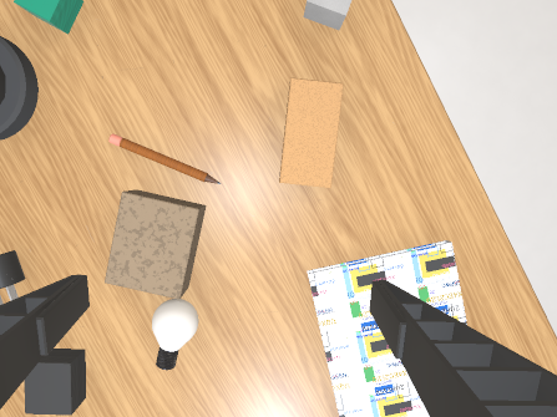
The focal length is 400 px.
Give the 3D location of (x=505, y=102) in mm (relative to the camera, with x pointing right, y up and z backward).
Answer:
(678, 317, -1210)

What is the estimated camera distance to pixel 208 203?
1.133 ft

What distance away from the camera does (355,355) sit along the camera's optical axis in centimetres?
34.8

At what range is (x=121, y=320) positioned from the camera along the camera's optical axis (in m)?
0.354

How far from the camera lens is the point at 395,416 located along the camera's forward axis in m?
0.354

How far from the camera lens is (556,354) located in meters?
0.362

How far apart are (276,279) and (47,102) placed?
24.7 centimetres

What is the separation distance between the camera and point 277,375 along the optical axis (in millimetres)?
360

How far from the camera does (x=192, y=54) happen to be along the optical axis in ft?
1.096

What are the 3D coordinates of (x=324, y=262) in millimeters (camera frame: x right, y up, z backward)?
(40, -47, -352)

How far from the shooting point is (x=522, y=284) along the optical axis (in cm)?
35.6
